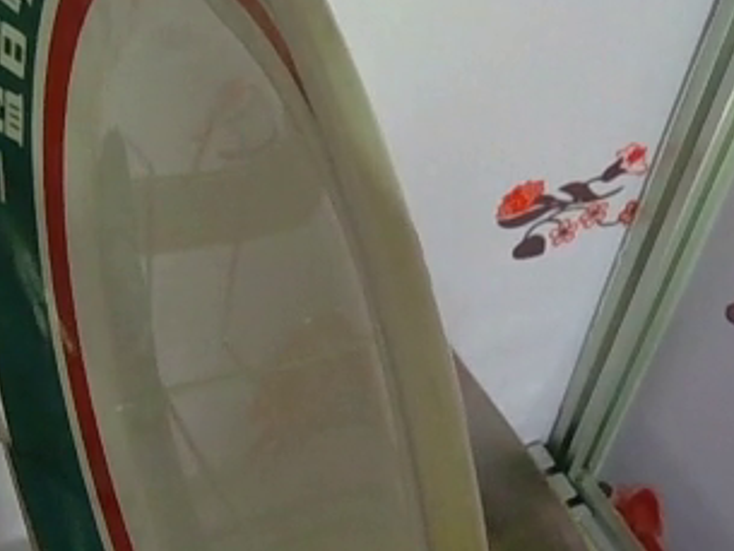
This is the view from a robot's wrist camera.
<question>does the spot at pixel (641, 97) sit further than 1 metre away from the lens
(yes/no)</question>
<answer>no</answer>
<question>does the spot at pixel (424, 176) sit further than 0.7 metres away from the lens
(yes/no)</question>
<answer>no</answer>
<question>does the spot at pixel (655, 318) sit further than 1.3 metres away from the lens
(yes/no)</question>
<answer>no</answer>
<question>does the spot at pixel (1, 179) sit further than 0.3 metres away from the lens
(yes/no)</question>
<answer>no</answer>
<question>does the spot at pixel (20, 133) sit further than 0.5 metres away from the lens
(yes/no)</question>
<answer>no</answer>
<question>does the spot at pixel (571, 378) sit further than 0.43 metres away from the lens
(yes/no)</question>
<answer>yes</answer>
